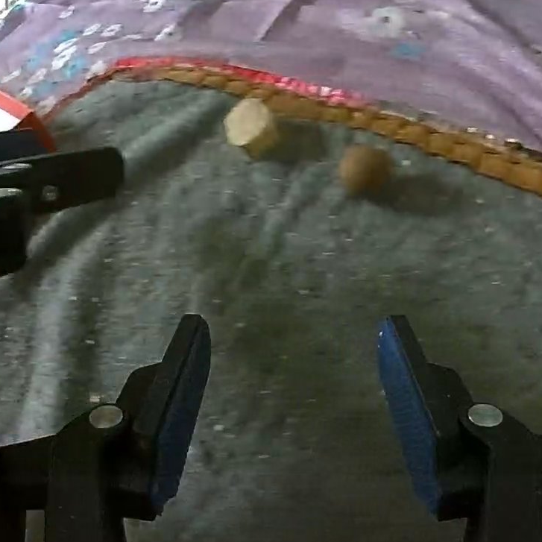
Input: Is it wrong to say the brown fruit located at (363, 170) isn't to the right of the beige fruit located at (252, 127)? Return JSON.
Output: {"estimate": "yes"}
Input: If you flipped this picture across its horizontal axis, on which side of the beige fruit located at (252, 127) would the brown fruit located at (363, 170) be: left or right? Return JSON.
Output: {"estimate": "right"}
